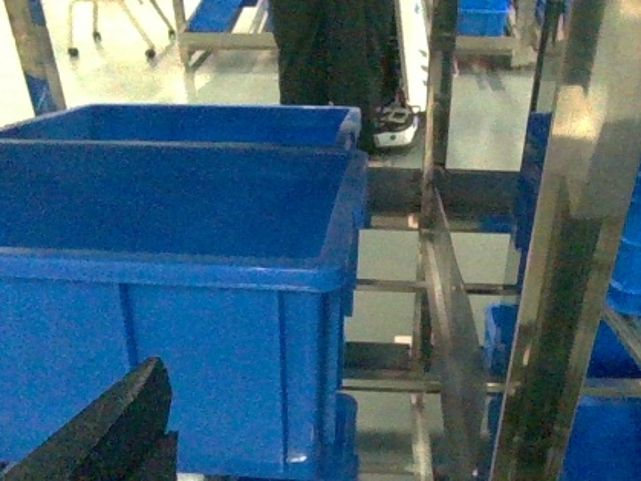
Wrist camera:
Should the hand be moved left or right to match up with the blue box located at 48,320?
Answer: Left
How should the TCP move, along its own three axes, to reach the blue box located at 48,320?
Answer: Left 8.6 in / down 7.4 in / forward 9.4 in
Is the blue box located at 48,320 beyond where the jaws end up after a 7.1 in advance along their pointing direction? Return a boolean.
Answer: True
